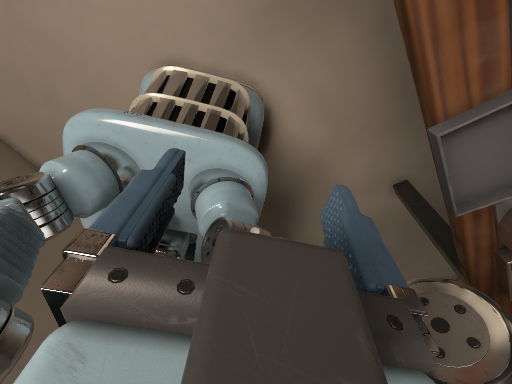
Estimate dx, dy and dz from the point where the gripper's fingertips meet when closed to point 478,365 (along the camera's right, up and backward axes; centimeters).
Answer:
(16.1, -13.1, -1.7)

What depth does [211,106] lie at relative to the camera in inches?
27.67

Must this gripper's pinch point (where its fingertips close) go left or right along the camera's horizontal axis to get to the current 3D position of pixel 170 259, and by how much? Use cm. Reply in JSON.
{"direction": "left", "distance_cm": 2.6}

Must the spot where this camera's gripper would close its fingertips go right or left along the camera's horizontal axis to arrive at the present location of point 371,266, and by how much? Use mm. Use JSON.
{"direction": "right", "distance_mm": 48}

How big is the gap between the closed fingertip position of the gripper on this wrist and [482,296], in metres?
0.215

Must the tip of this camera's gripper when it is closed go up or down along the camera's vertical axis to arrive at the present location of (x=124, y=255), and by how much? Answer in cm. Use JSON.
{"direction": "down", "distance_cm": 2.2}

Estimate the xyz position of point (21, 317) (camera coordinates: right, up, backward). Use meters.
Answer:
(-0.204, -0.109, -0.210)

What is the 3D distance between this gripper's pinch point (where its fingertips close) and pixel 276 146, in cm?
95.0

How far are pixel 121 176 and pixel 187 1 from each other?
2.159ft

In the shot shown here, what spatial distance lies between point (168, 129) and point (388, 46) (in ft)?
2.697

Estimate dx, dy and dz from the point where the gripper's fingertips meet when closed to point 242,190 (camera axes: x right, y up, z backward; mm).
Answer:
(-32, -1, -395)

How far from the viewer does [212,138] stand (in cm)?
55.3

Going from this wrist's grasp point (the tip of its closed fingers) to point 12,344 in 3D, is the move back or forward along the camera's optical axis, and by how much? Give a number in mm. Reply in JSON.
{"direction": "forward", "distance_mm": 32}

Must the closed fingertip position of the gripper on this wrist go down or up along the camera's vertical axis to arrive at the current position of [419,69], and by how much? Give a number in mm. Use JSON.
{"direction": "up", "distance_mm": 128}

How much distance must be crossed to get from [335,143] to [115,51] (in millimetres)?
940

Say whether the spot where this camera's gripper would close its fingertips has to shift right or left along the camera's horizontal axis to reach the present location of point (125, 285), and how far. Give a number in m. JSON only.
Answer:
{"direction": "left", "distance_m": 0.034}

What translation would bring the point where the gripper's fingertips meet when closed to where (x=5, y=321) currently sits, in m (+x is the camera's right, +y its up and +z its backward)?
(-0.203, -0.109, -0.037)

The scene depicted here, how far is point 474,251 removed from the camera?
15.65 inches

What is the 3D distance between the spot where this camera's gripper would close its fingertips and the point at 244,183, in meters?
0.426

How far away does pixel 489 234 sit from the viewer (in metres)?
0.376
